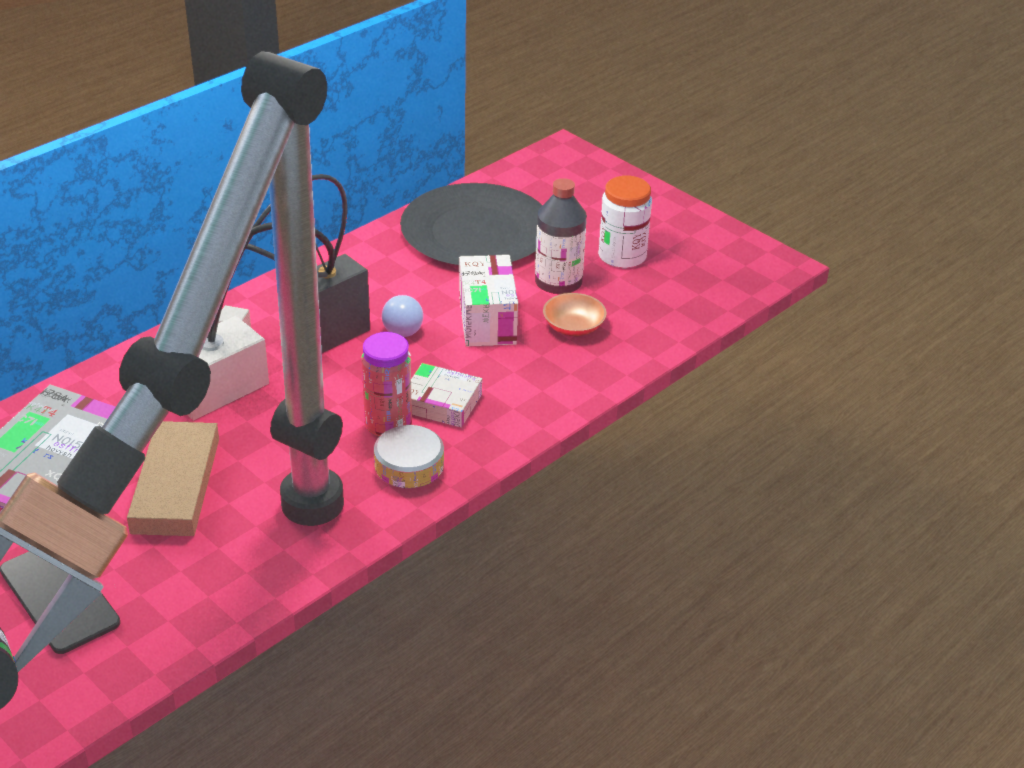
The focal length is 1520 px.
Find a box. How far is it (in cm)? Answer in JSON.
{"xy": [174, 479], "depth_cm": 179.5}
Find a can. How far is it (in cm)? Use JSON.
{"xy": [409, 456], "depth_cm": 182.7}
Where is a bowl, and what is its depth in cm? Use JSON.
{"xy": [574, 314], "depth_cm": 211.0}
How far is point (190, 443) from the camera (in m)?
1.845
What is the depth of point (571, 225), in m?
2.083
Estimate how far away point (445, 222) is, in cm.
228.1
